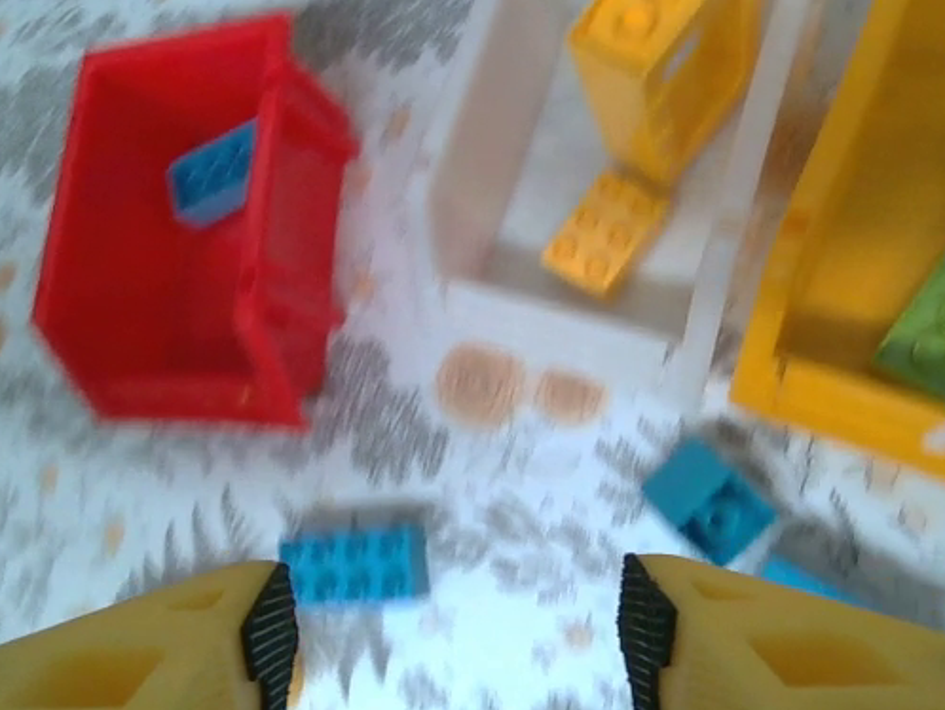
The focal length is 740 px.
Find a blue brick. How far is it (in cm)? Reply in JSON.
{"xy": [693, 490], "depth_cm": 26.6}
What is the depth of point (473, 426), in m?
0.330
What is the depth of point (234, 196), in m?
0.385
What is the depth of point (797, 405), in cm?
25.3
